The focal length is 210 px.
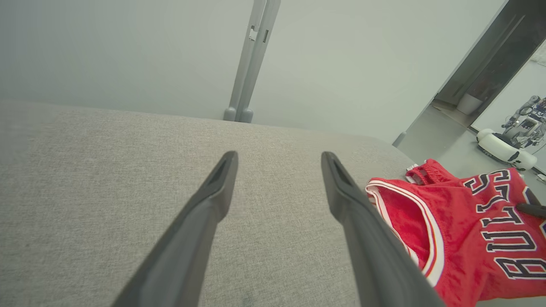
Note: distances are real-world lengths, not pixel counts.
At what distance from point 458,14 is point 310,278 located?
100.8 centimetres

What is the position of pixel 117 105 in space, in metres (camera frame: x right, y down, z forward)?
(-0.429, -0.115, 0.562)

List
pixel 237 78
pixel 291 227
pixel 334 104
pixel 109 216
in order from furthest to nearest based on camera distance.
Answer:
pixel 334 104, pixel 237 78, pixel 291 227, pixel 109 216

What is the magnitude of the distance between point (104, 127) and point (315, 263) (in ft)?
1.003

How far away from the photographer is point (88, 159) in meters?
0.217

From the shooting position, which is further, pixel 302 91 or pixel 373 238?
pixel 302 91

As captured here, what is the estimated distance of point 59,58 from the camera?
45.0 centimetres

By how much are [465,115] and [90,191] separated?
4562mm

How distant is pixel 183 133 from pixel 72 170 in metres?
0.134

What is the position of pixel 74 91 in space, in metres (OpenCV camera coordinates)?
(-0.502, -0.141, 0.503)

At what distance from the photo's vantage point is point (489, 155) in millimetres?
2185

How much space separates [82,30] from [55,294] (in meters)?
0.546

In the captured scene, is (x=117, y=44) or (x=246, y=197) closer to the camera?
(x=246, y=197)

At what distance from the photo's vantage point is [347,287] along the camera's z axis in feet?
0.675

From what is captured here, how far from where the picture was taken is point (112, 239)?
0.546 feet

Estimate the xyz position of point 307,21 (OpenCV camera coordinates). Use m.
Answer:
(0.099, -0.360, 0.589)

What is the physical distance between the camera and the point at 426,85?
90.3cm

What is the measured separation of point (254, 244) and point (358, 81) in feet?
2.462

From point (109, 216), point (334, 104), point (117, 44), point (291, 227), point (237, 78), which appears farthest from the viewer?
point (334, 104)

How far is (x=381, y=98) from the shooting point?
87.5cm

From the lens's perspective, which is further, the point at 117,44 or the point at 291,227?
the point at 117,44

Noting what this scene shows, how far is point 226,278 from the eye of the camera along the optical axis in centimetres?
17.5

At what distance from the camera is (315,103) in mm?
790
